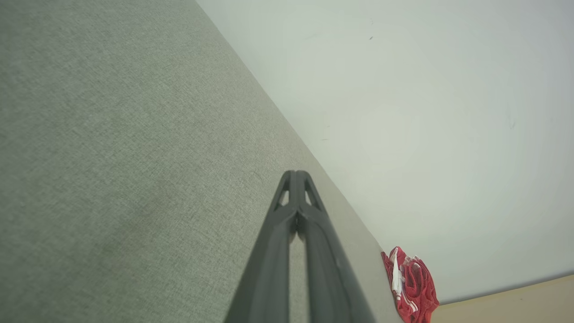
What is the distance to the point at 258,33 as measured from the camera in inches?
20.98

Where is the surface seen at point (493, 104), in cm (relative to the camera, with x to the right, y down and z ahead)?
(56.8, -13.9, 57.2)

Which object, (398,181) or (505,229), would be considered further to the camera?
(505,229)

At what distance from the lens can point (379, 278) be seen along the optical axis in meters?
0.480

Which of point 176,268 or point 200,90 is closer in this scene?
point 176,268

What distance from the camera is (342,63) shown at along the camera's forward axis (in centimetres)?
55.3

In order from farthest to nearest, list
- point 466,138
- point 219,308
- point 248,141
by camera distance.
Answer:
point 466,138 → point 248,141 → point 219,308

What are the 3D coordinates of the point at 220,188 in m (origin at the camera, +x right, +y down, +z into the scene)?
(-0.061, 0.031, 0.204)

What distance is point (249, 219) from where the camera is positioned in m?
0.216

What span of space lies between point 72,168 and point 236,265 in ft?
0.445

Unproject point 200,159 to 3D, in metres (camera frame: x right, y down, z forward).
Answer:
(-0.079, 0.004, 0.200)

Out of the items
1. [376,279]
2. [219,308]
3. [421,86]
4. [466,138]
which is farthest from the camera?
[466,138]

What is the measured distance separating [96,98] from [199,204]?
0.108 metres

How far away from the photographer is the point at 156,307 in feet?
0.435

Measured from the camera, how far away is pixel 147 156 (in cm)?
16.3

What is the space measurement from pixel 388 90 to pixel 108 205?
62.5cm

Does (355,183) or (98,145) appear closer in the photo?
(98,145)

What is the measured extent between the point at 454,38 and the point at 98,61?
678 millimetres

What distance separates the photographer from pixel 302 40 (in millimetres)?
532

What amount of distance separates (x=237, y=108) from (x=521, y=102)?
0.758 meters

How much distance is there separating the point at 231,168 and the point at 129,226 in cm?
10.4

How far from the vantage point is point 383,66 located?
54.9 cm

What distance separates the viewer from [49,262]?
0.337 feet
